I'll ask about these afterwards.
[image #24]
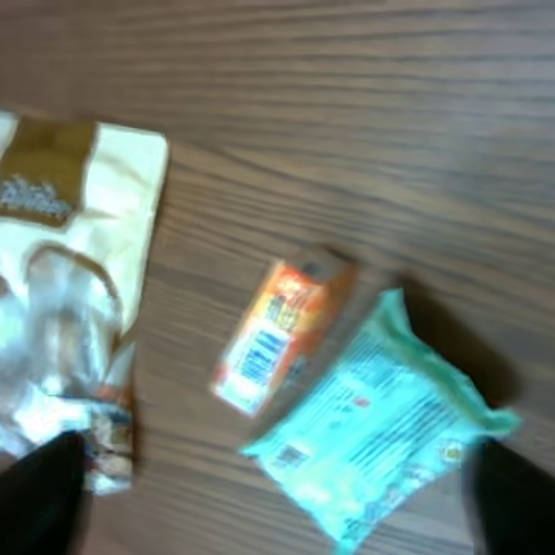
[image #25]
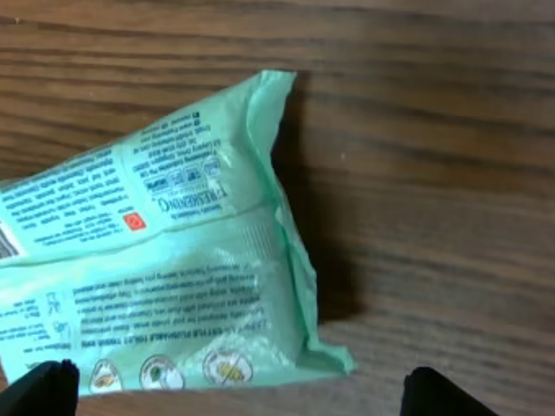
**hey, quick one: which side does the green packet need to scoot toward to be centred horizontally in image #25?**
Right

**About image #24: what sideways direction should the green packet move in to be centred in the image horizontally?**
Left

